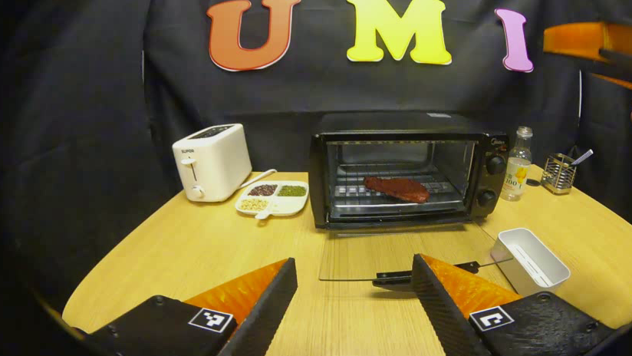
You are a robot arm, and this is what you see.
Compute the depth of pixel column 372, row 24 in camera coordinates. I need it in inches. Digits only. -> 23.7
Depth of pixel column 498, row 161 from the viewer? I need it in inches. Digits only. -> 12.6
Which is the more faraway one, pixel column 209, row 117 or pixel column 494, row 167? -> pixel column 209, row 117
